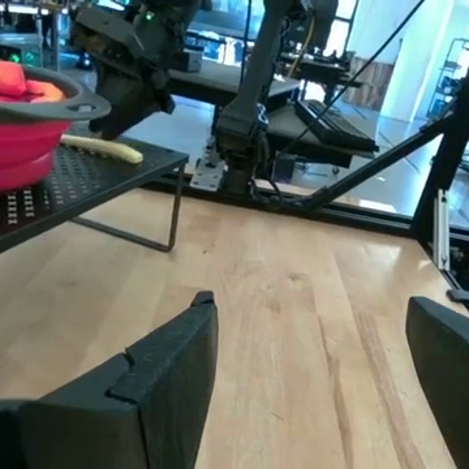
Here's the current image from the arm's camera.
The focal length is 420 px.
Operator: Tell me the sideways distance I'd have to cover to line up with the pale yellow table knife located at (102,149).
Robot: It's 19.5cm to the left.
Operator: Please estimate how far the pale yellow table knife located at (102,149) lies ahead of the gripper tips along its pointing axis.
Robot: Close to 36.3cm.
